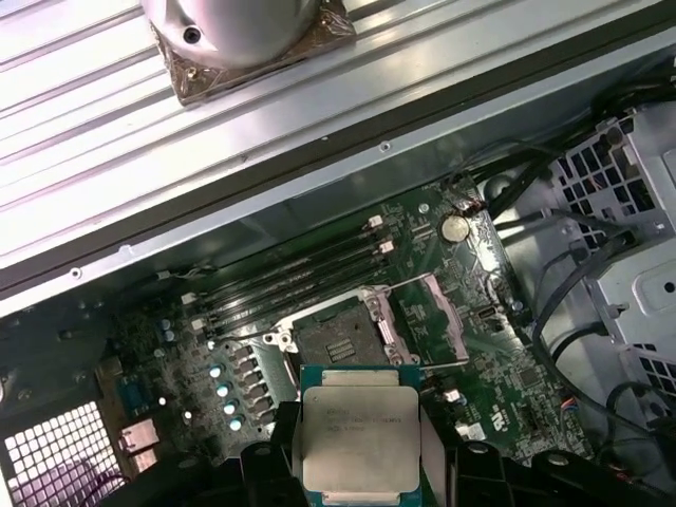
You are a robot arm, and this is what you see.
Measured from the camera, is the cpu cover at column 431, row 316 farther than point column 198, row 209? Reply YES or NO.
YES
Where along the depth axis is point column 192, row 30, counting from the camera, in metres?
The distance from the camera to point column 192, row 30 is 0.322 m.
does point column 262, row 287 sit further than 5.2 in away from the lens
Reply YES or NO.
YES
